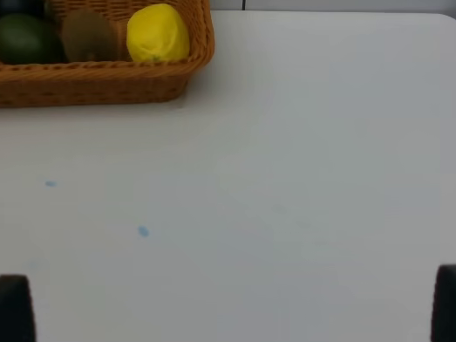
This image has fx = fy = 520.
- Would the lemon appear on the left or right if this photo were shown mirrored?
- right
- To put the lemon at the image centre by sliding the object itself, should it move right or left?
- right
